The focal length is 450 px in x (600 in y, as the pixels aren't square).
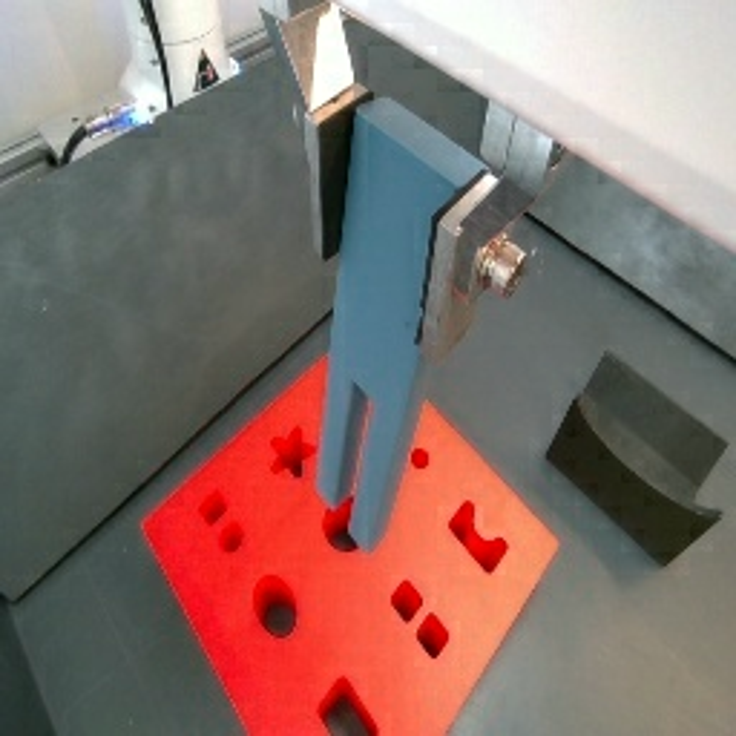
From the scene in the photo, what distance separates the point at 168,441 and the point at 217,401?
0.173ft

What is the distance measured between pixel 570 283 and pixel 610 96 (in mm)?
537

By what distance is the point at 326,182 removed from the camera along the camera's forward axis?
138 mm

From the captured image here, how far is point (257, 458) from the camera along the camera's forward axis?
1.220 ft

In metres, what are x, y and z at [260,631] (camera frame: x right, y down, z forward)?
(-0.068, 0.135, 0.309)

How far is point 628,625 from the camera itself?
0.362 m

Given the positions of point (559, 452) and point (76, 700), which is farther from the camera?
point (559, 452)

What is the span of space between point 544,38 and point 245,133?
429 millimetres

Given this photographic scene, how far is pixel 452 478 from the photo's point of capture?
367 millimetres

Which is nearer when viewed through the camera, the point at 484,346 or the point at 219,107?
the point at 219,107

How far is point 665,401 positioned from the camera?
427 millimetres

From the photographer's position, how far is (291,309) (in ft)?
1.586

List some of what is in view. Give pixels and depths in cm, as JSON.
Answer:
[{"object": "flat red board", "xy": [475, 608], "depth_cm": 32.0}]

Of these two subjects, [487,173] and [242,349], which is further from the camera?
[242,349]

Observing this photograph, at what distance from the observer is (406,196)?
130mm

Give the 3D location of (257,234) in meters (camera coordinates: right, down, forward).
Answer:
(-0.104, -0.105, 0.459)

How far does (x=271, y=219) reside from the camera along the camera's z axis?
18.41 inches

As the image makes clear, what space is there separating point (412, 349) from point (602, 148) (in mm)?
86
